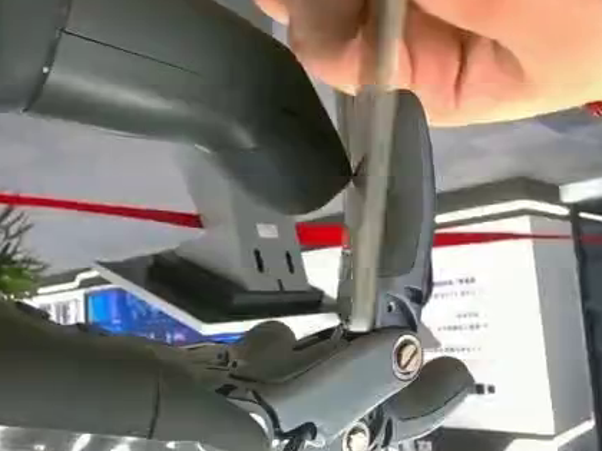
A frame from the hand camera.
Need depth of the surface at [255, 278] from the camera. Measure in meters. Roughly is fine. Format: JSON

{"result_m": 1.2}

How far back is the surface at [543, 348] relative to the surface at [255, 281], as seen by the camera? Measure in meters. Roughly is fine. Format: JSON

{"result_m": 3.9}

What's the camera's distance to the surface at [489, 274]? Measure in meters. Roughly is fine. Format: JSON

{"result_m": 5.5}

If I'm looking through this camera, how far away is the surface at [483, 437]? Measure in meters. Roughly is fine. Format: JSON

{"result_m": 5.3}

